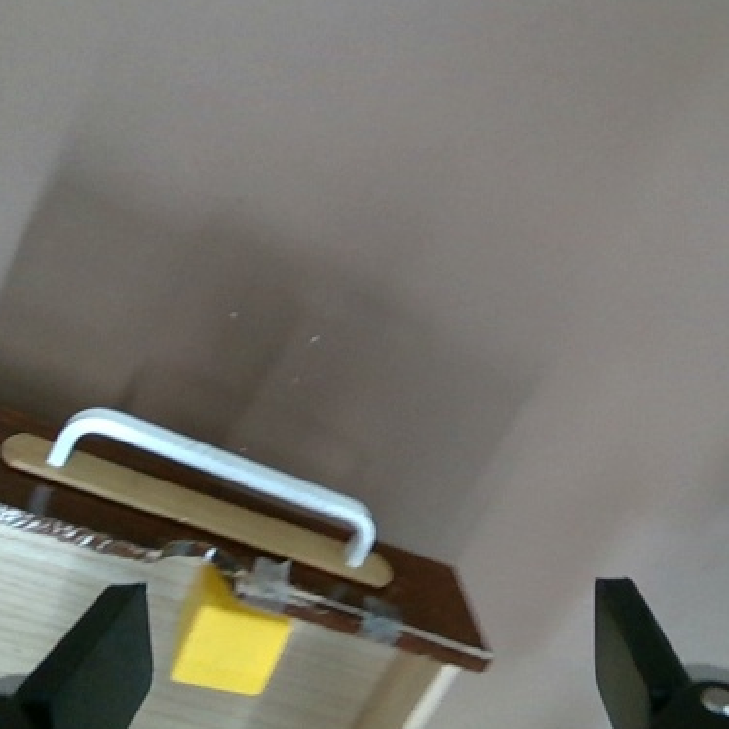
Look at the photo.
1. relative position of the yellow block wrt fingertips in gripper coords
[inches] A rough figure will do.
left 3, then down 5, then forward 8
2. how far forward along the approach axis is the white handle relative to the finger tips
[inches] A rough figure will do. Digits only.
7
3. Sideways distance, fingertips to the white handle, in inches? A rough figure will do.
left 5
